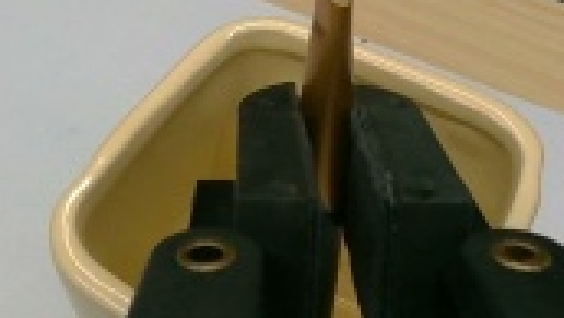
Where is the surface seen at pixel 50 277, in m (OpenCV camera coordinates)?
(-0.080, 0.041, 0.249)

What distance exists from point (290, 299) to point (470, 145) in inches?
3.85

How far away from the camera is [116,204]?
15.0cm

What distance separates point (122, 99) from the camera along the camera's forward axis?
300 millimetres

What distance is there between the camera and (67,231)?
0.436 feet

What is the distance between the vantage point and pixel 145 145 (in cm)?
15.3

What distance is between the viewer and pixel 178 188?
17.7cm

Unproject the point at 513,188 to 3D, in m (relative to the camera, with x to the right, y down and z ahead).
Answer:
(0.046, 0.006, 0.146)

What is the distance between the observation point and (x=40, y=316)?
0.789 feet

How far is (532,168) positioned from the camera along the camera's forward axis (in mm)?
145

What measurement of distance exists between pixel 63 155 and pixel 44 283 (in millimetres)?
56

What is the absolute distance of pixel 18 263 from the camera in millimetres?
252

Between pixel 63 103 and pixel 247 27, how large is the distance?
0.506 ft

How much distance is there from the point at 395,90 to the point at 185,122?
0.05 meters

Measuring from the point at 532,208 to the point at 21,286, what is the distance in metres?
0.18

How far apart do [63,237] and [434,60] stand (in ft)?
0.83

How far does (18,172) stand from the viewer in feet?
0.91

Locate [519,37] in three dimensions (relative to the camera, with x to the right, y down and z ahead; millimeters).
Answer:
(120, -62, 360)
